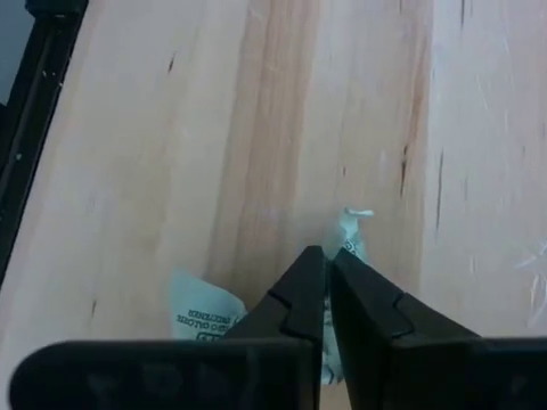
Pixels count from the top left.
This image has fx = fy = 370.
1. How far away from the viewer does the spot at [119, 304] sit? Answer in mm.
That's 127 mm.
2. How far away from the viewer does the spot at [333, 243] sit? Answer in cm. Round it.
Depth: 12 cm.
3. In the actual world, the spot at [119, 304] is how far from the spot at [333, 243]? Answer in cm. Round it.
Close to 7 cm.
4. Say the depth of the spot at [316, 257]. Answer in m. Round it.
0.10 m from the camera.
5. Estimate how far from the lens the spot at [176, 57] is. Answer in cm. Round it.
Close to 15 cm.
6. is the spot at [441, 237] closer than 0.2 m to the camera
Yes
